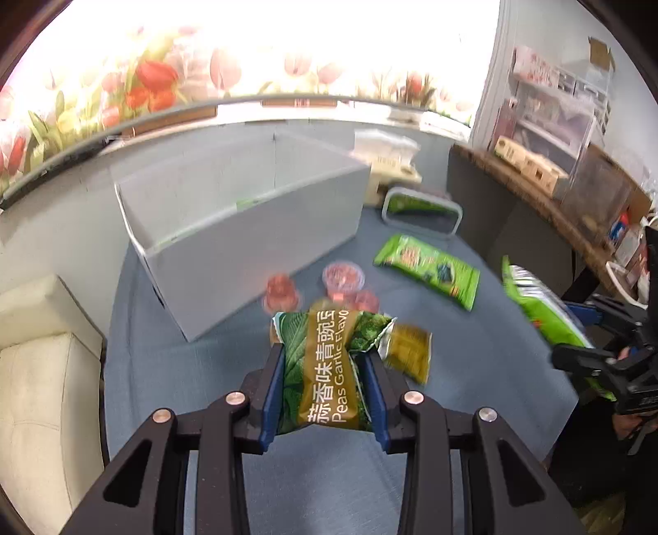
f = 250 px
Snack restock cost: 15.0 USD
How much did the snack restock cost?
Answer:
The snack restock cost 15.0 USD.
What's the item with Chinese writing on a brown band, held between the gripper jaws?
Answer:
a packet of garlic peas
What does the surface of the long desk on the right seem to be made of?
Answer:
It looks like wood.
How distant is the small yellow packet located at (409, 352) from the grey box located at (247, 231)? (Unit: millimetres)
Answer:
191mm
how far away is the blue tablecloth located at (206, 371) from the camera in this shot
(Unit: millimetres)
Answer:
217mm
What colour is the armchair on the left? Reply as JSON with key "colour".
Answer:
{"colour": "cream"}
Quick one: depth of the small yellow packet located at (409, 352)? (Unit: millimetres)
Answer:
234mm
Is the pea packet located at (325, 371) nearer to the point the photo was taken from than the point at (422, 188)?
Answer:
yes
